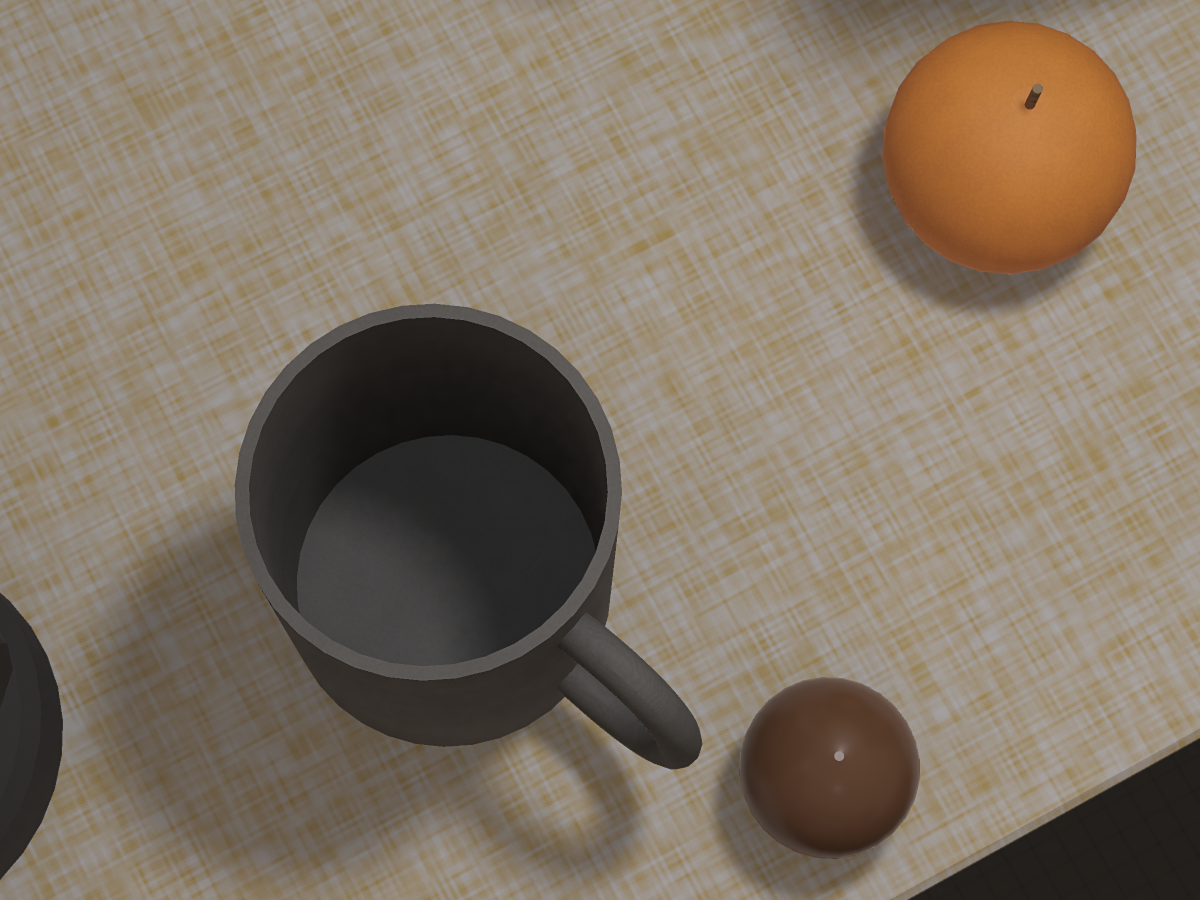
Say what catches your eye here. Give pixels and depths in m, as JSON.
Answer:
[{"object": "ball", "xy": [829, 767], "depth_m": 0.577}]

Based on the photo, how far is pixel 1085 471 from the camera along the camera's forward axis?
639 mm

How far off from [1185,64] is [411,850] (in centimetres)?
28.8

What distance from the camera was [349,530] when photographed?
0.628 meters

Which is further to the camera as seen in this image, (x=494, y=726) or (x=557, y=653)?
(x=494, y=726)

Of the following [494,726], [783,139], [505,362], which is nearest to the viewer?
[505,362]

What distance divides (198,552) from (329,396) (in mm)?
85

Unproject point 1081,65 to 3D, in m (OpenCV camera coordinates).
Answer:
(0.117, -0.093, 0.609)

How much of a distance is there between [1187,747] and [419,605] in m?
0.815

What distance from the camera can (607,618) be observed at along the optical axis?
0.627m

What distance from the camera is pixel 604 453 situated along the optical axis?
0.530 metres

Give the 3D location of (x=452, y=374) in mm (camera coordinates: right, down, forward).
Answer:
(-34, -17, 579)

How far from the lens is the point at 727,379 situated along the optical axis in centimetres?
64.3

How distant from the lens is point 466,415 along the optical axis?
2.013ft

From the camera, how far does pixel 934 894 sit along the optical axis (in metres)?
1.323

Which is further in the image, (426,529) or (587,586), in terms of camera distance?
(426,529)

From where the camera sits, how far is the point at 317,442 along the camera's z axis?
586 millimetres

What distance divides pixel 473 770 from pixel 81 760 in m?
0.096
